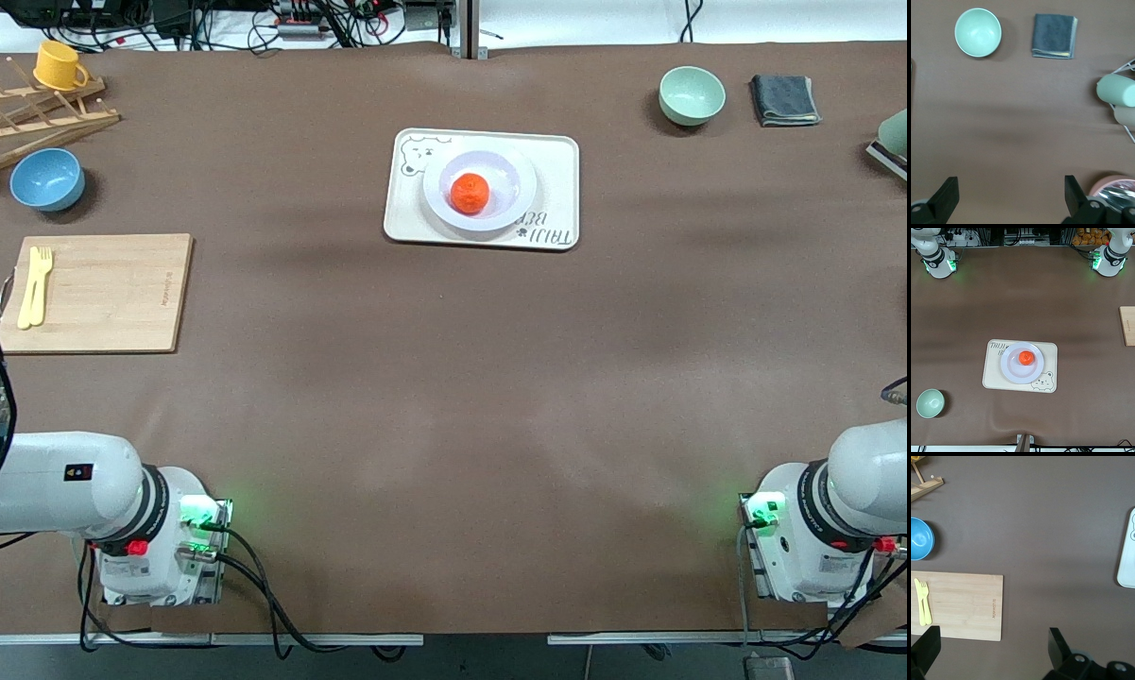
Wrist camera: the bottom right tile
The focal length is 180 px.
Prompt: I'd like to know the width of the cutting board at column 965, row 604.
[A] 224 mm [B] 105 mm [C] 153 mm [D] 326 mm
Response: [D]

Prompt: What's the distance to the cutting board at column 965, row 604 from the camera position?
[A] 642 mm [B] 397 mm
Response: [A]

